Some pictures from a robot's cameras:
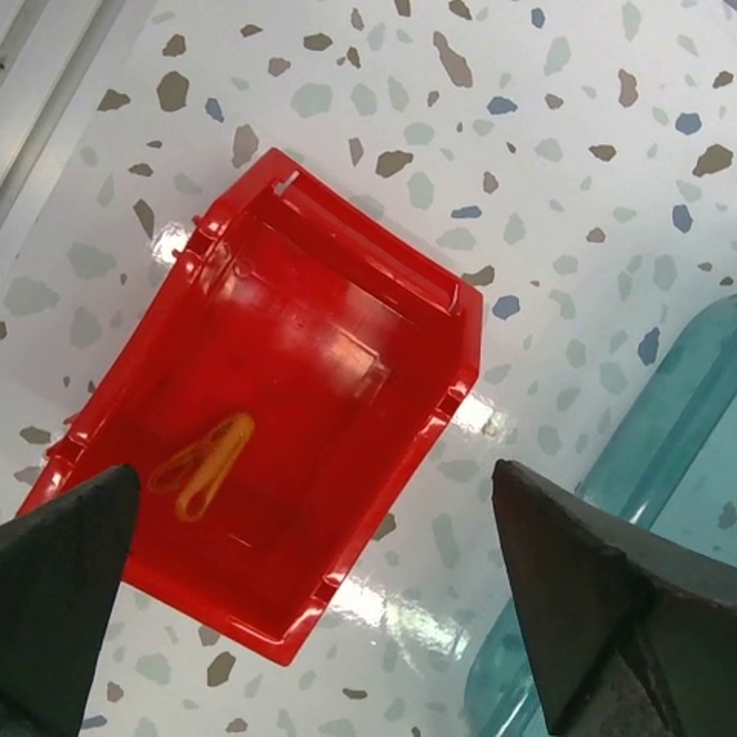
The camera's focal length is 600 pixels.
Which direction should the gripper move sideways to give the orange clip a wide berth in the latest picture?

right

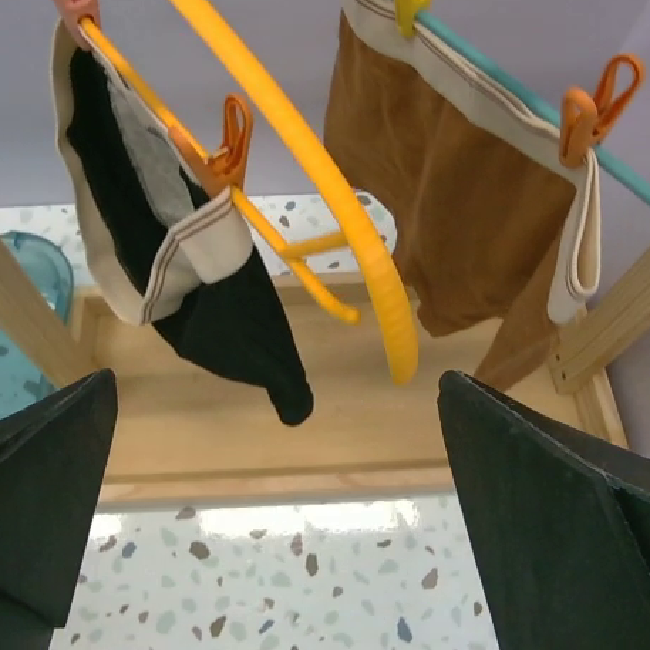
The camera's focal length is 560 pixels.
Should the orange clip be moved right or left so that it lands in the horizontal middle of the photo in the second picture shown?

left

